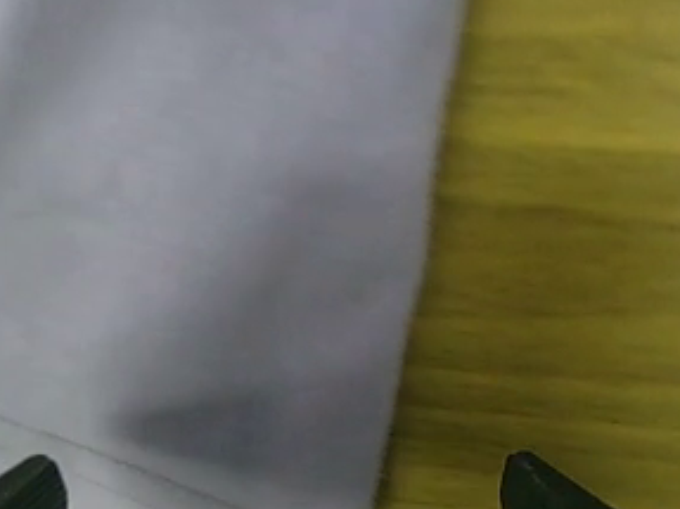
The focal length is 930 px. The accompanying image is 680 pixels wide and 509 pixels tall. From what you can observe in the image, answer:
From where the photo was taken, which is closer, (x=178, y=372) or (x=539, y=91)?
(x=539, y=91)

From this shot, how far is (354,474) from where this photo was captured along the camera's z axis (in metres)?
0.15

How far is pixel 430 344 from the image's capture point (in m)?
0.14

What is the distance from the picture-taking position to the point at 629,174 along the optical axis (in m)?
0.13

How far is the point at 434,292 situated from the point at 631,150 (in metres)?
0.04

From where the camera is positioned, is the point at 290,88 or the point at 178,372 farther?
the point at 178,372

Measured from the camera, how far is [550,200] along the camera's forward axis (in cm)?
13.2

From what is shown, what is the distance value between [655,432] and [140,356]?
8.4cm

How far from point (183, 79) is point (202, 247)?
0.086 ft

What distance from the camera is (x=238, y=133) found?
0.14 meters

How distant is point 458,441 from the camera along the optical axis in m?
0.15

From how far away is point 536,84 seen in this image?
0.412 ft

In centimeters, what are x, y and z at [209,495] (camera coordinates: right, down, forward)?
(-2.4, 4.4, 16.4)

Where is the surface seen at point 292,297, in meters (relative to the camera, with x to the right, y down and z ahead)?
(-0.008, 0.007, 0.146)

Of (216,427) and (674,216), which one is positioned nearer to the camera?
(674,216)

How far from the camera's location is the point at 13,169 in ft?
0.48

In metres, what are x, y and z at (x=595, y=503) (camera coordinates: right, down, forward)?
(0.033, 0.032, 0.119)

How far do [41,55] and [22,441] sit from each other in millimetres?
74

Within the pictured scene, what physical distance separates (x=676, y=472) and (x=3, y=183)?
11.6 centimetres

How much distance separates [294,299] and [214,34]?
0.136ft

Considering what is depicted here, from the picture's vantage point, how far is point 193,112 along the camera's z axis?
0.450 feet
